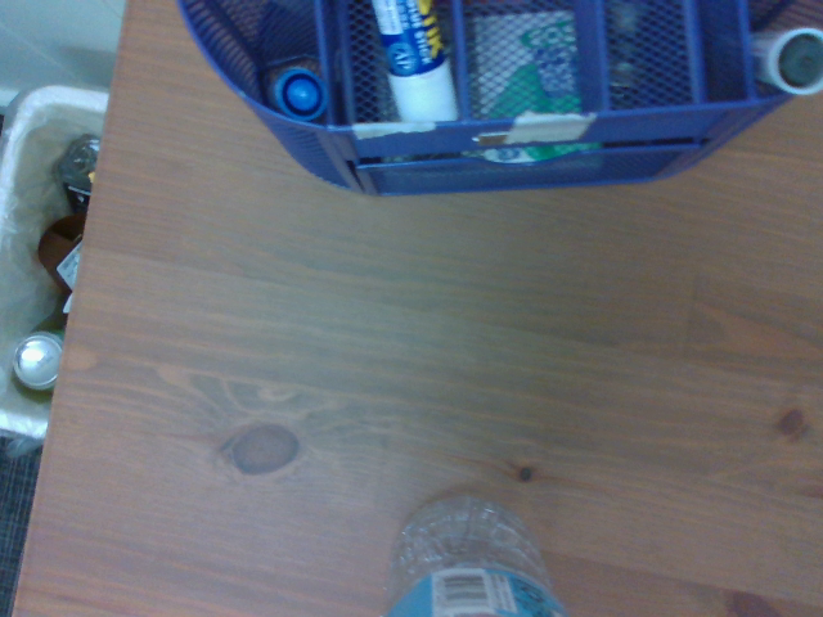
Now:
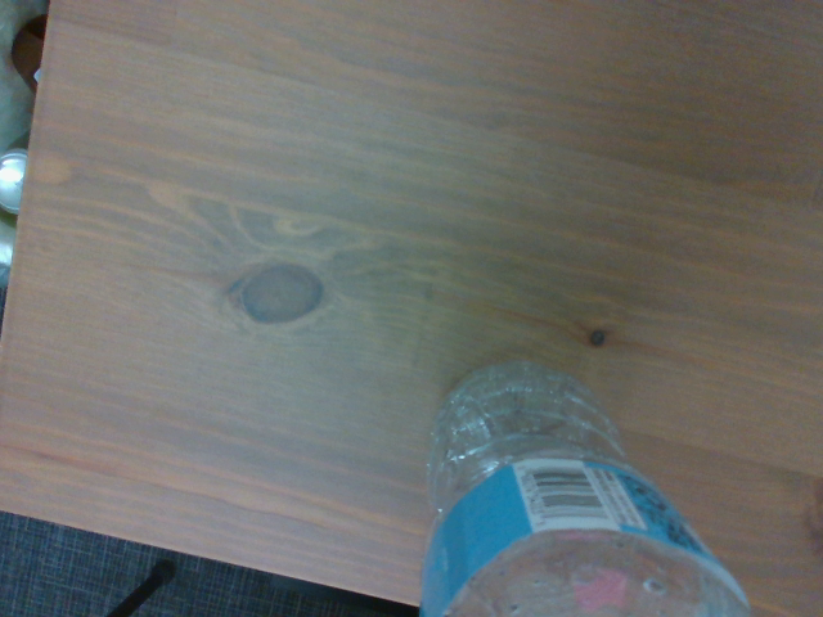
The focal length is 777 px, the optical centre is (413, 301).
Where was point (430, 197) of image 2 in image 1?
[381, 365]
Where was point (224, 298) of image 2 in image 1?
[217, 455]
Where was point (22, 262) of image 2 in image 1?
[55, 434]
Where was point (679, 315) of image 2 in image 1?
[588, 452]
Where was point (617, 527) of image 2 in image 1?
[494, 611]
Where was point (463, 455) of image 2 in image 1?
[407, 573]
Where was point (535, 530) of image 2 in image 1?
[434, 615]
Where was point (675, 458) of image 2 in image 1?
[599, 576]
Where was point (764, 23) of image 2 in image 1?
[626, 224]
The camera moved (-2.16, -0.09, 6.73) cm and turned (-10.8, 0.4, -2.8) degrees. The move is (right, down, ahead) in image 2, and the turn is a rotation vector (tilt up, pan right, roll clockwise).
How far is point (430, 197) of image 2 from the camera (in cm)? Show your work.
In image 1: (381, 365)
Lens distortion: small
Corrected for the turn = (381, 365) rotated by (10.8, -0.4, 2.8) degrees = (376, 216)
Parallax in x = 376 - 430 = -54 px
Pixels from centre = 376 - 413 = -37 px
Depth = (focal length * move right - pixels from centre * move ahead) / parallax = (777 * (-2.16) - (-37) * 6.73) / (-54) = (-1678.32 - (-249.01)) / (-54) = -1429.31 / (-54) = 26.5 cm
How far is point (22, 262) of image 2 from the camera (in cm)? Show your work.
In image 1: (55, 434)
Lens distortion: small
Corrected for the turn = (55, 434) rotated by (10.8, -0.4, 2.8) degrees = (50, 269)
Parallax in x = 50 - 22 = 28 px
Pixels from centre = 50 - 413 = -363 px
Depth = (focal length * move right - pixels from centre * move ahead) / parallax = (777 * (-2.16) - (-363) * 6.73) / 28 = (-1678.32 - (-2442.99)) / 28 = 764.67 / 28 = 27.3 cm
